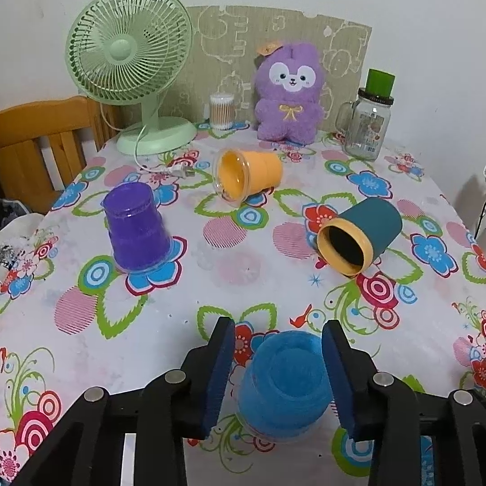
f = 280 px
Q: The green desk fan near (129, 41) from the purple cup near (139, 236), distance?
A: I get 30.7 centimetres.
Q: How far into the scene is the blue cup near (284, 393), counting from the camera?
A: 12.7 centimetres.
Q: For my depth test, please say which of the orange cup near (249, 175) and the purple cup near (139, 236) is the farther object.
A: The orange cup is more distant.
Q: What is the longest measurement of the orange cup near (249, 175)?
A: I make the orange cup near (249, 175) about 9.8 centimetres.
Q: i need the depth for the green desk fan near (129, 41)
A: It's roughly 27.5 centimetres from the lens.
